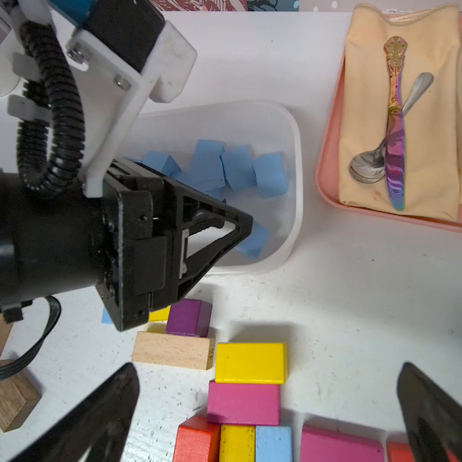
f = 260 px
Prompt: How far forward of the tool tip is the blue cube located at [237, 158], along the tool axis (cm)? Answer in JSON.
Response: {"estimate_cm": 21.8}

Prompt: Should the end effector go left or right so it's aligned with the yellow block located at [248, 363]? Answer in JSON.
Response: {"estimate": "left"}

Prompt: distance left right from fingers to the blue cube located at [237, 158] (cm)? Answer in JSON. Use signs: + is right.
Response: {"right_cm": -3.4}

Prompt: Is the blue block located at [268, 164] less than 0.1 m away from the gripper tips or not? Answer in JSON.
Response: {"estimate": false}

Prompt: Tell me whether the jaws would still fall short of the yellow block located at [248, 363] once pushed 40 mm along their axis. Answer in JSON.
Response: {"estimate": true}

